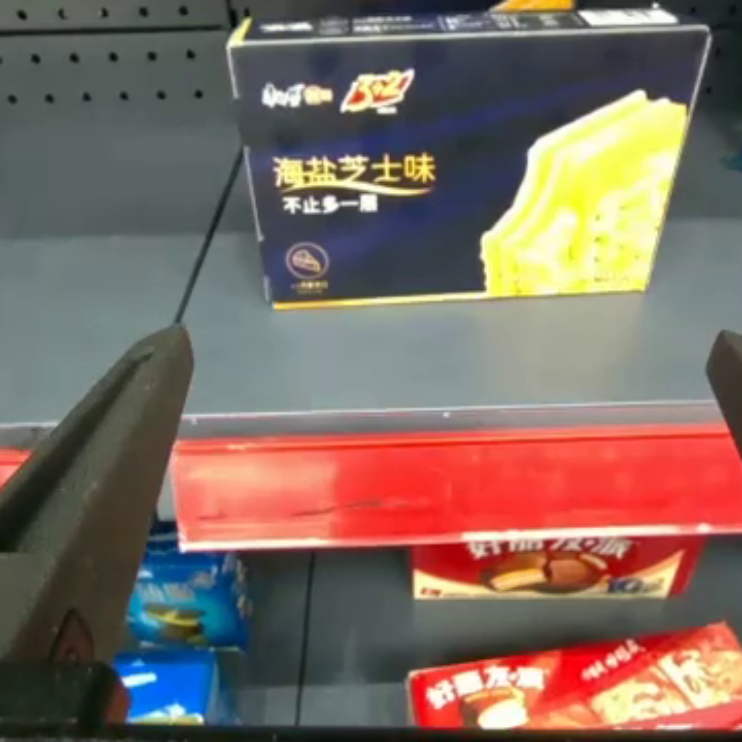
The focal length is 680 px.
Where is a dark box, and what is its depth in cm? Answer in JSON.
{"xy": [452, 167], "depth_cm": 27.0}
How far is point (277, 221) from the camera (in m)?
0.271
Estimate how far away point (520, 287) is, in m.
0.301
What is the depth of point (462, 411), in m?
0.247
